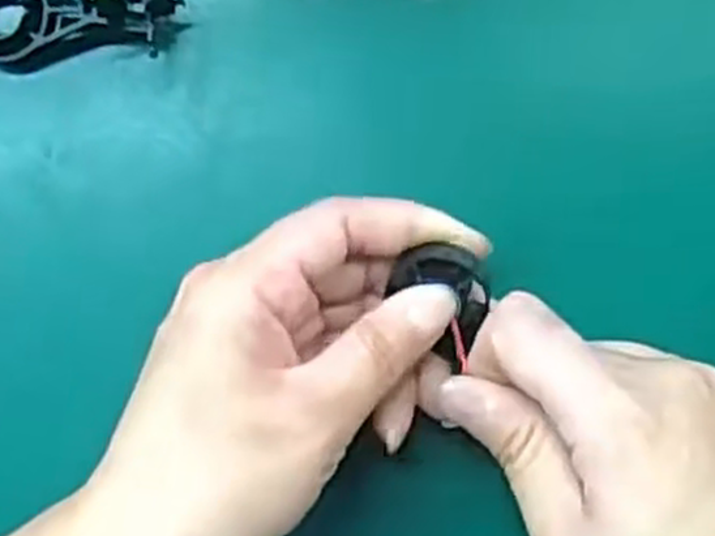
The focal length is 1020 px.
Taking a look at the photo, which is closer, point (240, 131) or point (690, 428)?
point (690, 428)

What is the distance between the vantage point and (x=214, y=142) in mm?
321

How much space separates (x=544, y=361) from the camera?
9.85 inches

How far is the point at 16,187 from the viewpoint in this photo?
318 mm

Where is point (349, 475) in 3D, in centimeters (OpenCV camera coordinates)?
(-0.2, 6.3, 31.1)

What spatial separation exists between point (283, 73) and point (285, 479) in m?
0.137

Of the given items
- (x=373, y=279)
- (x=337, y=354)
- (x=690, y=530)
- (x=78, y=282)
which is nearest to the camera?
(x=690, y=530)

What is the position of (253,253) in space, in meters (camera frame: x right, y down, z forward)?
(-0.026, -0.004, 0.261)

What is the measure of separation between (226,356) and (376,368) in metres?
0.040

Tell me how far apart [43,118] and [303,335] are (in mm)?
108

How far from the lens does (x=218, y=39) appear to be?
0.321 m

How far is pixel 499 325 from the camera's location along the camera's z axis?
261 millimetres

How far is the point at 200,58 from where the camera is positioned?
1.053 feet

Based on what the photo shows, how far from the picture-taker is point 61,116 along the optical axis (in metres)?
0.319

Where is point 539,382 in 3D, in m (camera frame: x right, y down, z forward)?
(0.045, 0.028, 0.250)

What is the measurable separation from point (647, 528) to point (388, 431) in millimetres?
79

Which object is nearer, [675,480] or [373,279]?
[675,480]

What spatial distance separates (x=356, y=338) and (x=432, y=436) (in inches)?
2.42

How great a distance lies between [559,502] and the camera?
256 millimetres

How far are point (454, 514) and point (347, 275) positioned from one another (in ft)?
0.281

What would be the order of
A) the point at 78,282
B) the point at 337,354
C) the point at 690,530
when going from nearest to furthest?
the point at 690,530
the point at 337,354
the point at 78,282

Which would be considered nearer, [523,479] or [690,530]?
[690,530]

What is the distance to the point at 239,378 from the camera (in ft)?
0.809
